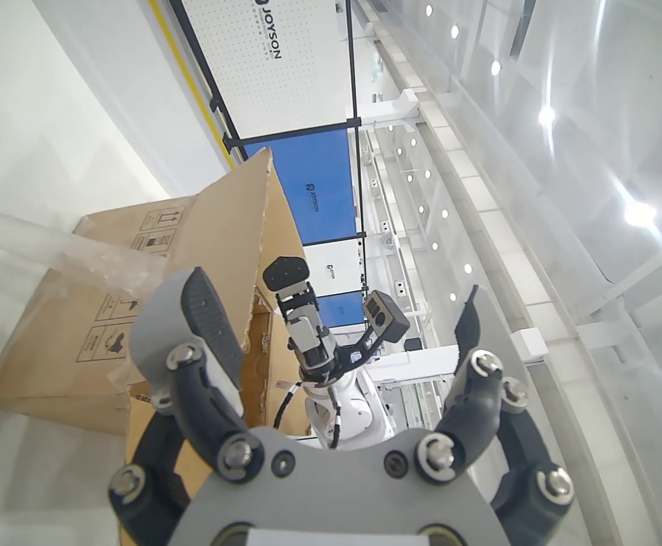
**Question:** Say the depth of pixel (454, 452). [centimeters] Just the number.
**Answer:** 6

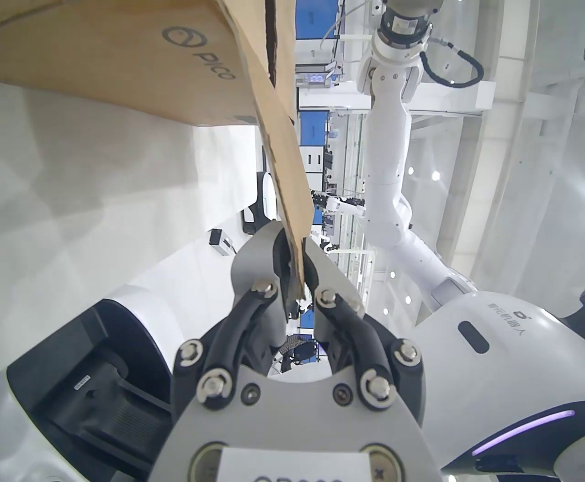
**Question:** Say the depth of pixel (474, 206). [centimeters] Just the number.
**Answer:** 510

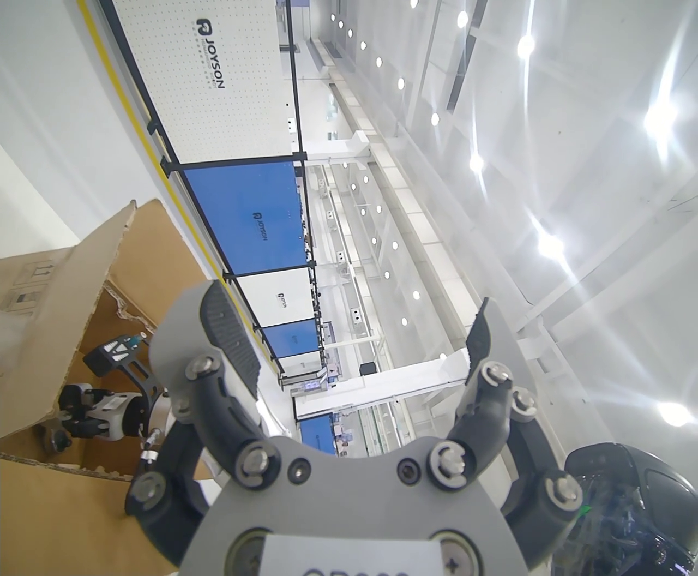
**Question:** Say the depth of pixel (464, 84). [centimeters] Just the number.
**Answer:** 542

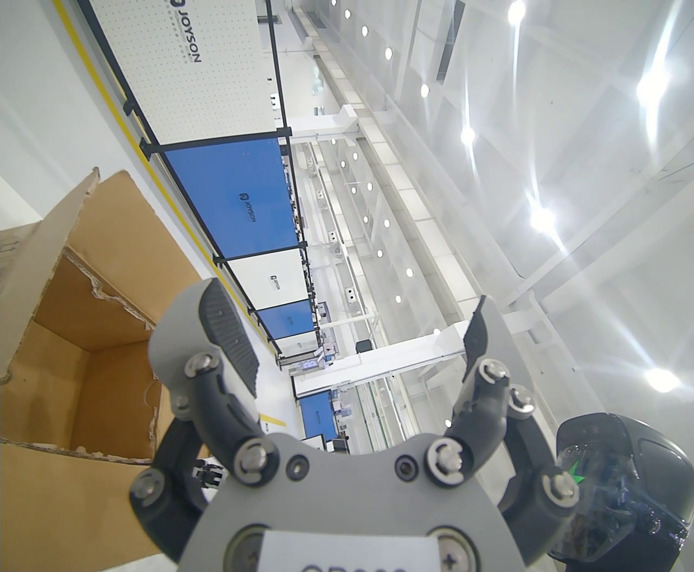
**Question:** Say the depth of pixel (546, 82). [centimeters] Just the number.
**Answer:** 379

